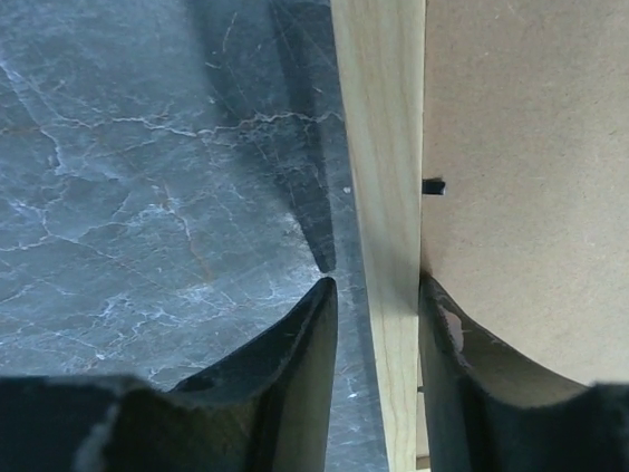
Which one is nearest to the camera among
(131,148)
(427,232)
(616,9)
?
(616,9)

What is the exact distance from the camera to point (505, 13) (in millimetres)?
87

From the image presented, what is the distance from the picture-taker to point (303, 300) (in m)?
0.12

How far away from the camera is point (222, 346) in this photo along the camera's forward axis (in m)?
0.18

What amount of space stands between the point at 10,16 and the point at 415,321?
0.12 meters

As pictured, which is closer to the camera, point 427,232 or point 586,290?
point 427,232

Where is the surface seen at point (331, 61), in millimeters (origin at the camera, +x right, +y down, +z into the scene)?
(4, -35, 97)

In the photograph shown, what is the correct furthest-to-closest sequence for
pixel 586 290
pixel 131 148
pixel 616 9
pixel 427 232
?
pixel 586 290 → pixel 427 232 → pixel 131 148 → pixel 616 9

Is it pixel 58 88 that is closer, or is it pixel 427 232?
pixel 58 88

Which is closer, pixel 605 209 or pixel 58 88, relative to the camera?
pixel 58 88

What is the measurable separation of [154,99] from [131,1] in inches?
0.79

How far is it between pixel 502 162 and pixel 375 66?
0.05 metres

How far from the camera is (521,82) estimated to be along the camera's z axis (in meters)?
0.10

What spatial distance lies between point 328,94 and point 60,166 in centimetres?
6.3

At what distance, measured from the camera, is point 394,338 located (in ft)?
0.52

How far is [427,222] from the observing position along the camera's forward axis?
13.0 cm

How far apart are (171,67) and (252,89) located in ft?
0.05

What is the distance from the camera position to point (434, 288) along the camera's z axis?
0.411ft

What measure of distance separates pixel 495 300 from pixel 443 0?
4.25 inches

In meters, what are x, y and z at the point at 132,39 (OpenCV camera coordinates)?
(-0.033, -0.036, 0.094)

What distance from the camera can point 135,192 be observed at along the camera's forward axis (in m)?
0.12

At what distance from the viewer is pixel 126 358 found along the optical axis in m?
0.18

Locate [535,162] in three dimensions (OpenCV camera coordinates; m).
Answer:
(0.056, -0.019, 0.115)
